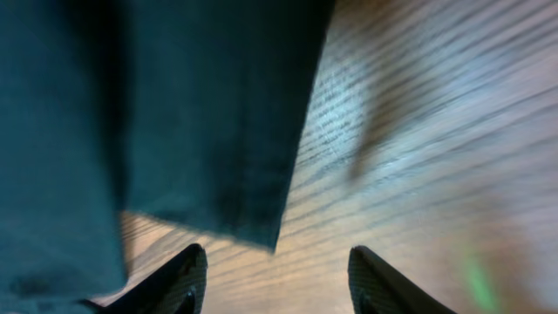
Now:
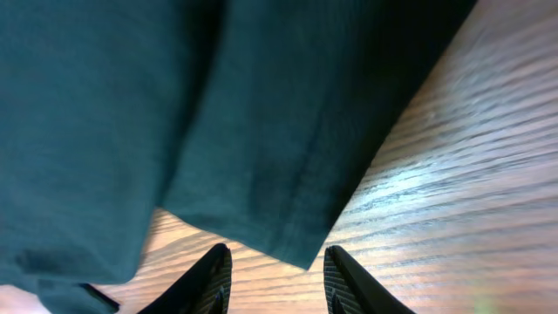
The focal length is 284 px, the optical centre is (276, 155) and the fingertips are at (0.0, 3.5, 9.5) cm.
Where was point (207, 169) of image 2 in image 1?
[158, 164]
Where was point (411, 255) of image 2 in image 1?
[375, 218]
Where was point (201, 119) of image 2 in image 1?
[135, 113]
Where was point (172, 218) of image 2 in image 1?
[142, 220]
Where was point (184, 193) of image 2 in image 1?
[142, 192]
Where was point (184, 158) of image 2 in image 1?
[135, 156]
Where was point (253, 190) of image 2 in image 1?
[205, 179]
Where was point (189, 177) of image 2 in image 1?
[142, 175]
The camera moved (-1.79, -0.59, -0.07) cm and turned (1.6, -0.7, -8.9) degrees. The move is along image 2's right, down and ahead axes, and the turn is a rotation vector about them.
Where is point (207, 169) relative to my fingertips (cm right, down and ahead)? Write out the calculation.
Match in image 1: (158, 164)
Lens distortion: small
Without the rotation = (158, 164) rotated by (-1.6, 0.7, 8.9) degrees = (161, 154)
Shift in x = 161 - 207 = -46 px
Pixels from centre = 161 - 276 = -115 px
Depth = (focal length * move right - pixels from centre * move ahead) / shift = (284 * (-1.79) - (-115) * (-0.07)) / (-46) = (-508.36 - 8.05) / (-46) = -516.41 / (-46) = 11.2 cm
Right of the camera = (x - centre x) * depth / focal length = (207 - 276) * 11.2 / 284 = -2.7 cm
Down from the camera = (y - centre y) * depth / focal length = (169 - 155) * 11.2 / 284 = 0.6 cm
From the fingertips = (right, down, depth) - fingertips = (-2.7, 0.6, 11.2) - (0.0, 3.5, 9.5) = (-2.7, -2.9, 1.7) cm
Would closing now pinch that exact spot? no
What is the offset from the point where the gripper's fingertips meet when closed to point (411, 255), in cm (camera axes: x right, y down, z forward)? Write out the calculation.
Match in image 1: (375, 218)
Lens distortion: small
Without the rotation = (375, 218) rotated by (-1.6, 0.7, 8.9) degrees = (368, 242)
Shift in x = 368 - 411 = -43 px
Pixels from centre = 368 - 276 = 92 px
Depth = (focal length * move right - pixels from centre * move ahead) / shift = (284 * (-1.79) - 92 * (-0.07)) / (-43) = (-508.36 - (-6.44)) / (-43) = -501.92 / (-43) = 11.7 cm
Right of the camera = (x - centre x) * depth / focal length = (411 - 276) * 11.7 / 284 = 5.6 cm
Down from the camera = (y - centre y) * depth / focal length = (255 - 155) * 11.7 / 284 = 4.1 cm
From the fingertips = (right, down, depth) - fingertips = (5.6, 4.1, 11.7) - (0.0, 3.5, 9.5) = (5.6, 0.6, 2.2) cm
Would closing now pinch that exact spot? no
